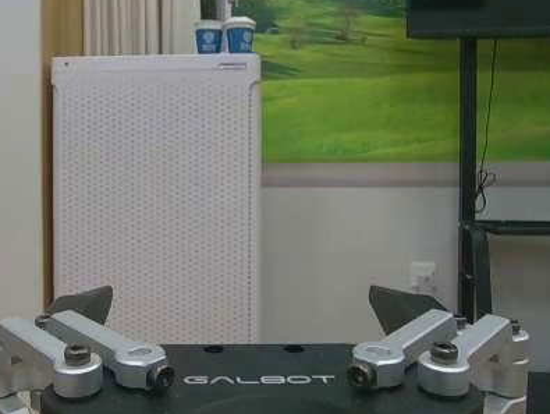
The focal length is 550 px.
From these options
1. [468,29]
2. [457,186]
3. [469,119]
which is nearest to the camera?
[468,29]

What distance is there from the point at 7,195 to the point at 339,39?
1.172 meters

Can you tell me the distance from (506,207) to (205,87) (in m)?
1.125

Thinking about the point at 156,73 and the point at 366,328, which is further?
the point at 366,328

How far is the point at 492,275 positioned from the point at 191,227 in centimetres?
108.8

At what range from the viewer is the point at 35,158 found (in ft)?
4.572

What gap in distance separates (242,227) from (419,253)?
766 millimetres

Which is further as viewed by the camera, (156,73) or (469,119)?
(469,119)

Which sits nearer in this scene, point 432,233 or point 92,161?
point 92,161

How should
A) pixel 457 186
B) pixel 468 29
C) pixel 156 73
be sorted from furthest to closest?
1. pixel 457 186
2. pixel 468 29
3. pixel 156 73

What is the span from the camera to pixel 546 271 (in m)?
1.946

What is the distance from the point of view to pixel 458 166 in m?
1.907

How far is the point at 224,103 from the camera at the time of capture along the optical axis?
1.404m

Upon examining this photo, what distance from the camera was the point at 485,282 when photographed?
5.506 ft

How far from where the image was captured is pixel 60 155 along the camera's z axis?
1408mm

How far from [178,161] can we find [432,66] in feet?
3.184

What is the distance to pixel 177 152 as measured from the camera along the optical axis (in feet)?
4.634

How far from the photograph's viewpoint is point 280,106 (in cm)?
188.4

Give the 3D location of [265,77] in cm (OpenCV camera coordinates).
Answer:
(-3.5, -44.6, 187.4)

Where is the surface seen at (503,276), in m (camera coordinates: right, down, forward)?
(0.759, 0.230, 1.947)

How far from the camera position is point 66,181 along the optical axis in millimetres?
1415

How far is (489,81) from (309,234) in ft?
2.577

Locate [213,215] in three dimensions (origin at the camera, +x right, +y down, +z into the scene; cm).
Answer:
(-16.1, 2.1, 142.9)
